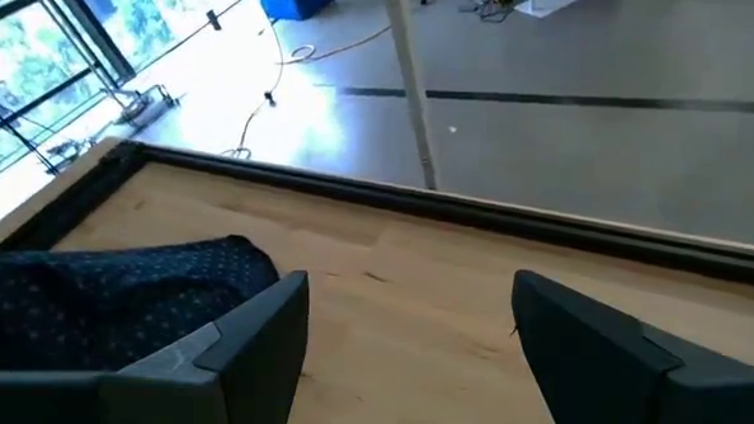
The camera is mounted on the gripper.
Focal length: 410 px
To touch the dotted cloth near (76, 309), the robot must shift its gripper 9.6 in to the left, 4.7 in down and 6.9 in forward.
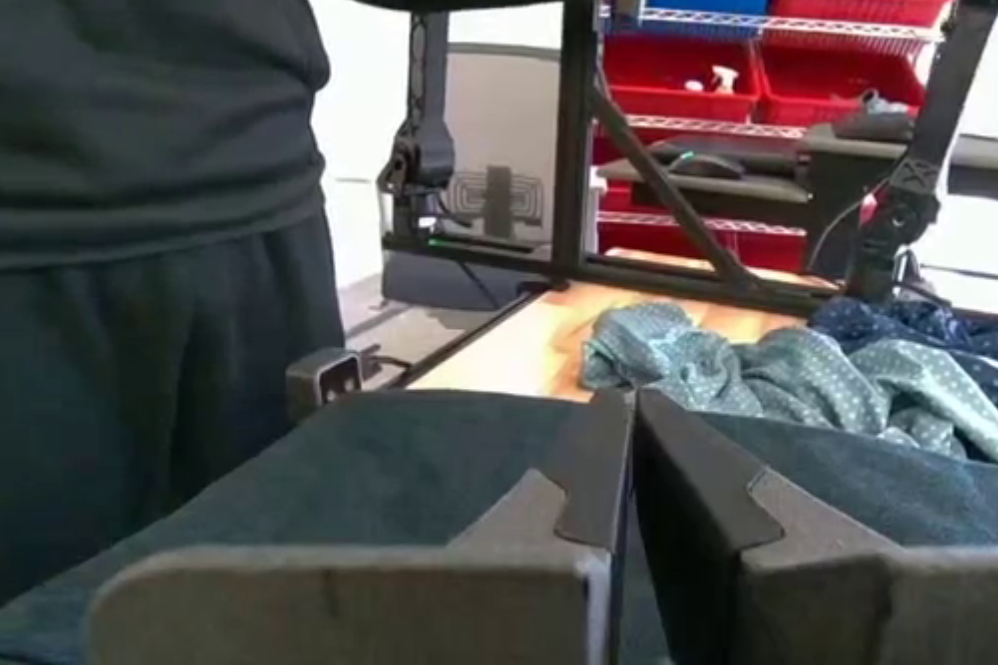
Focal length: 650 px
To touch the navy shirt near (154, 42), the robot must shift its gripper 9.0 in to the left, 2.6 in up and 10.4 in forward.
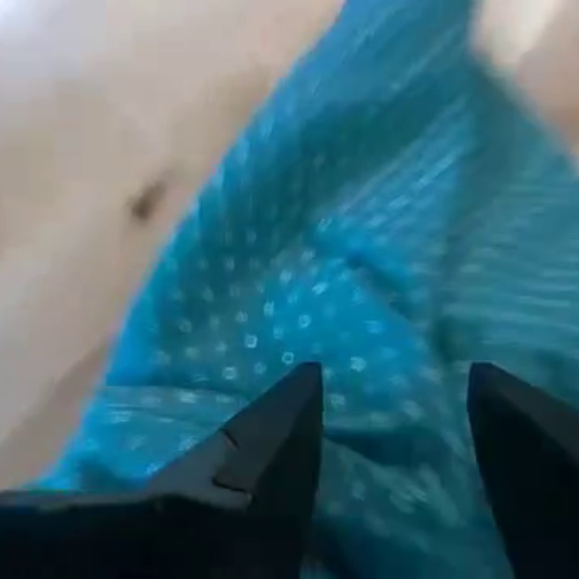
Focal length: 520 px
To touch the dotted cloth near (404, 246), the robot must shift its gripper 0.3 in to the right, 0.7 in up and 1.8 in forward.
